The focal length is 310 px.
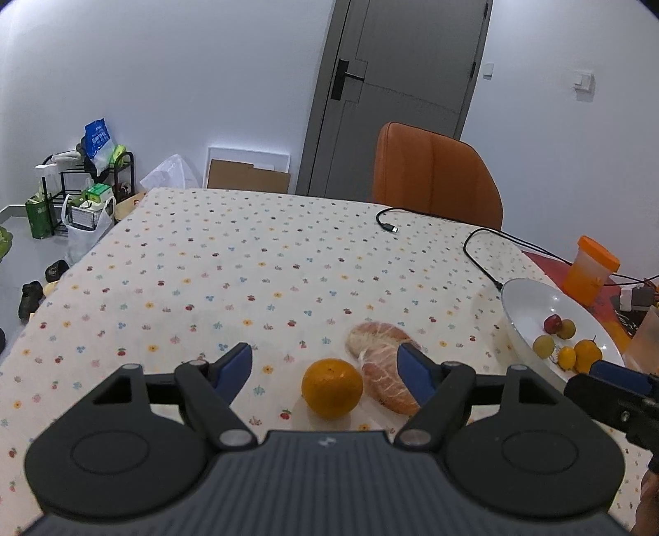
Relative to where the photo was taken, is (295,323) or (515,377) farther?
(295,323)

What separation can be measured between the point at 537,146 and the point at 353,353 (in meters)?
1.294

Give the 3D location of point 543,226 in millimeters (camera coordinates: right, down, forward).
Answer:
(857, -200, 983)

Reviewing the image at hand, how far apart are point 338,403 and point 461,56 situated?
6.172ft

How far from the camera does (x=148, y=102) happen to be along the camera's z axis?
126.7 centimetres

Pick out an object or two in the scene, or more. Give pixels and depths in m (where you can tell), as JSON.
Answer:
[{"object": "plate", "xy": [523, 305], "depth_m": 0.325}, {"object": "wrapped peeled pomelo", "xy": [382, 367], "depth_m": 0.206}, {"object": "clear glass", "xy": [648, 337]}, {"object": "orange chair", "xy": [436, 173], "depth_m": 0.717}, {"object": "orange-lidded cup", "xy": [591, 270], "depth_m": 0.397}, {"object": "black cable", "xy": [466, 249]}]

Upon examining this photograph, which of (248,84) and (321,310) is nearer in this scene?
(321,310)

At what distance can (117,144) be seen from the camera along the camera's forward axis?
1351 mm

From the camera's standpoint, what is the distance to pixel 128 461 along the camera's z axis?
0.146 ft

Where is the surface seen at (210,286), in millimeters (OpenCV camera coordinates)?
(-109, 9, 274)

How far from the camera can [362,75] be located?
1346 mm

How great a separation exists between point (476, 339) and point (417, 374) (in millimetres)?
200

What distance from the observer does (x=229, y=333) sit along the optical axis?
232 mm

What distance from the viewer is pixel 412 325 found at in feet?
0.937

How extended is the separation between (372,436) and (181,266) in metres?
0.281

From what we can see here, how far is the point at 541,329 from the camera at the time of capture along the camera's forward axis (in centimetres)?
31.1

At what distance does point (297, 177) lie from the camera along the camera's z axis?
1.636 m

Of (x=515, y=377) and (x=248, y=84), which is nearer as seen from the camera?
(x=515, y=377)
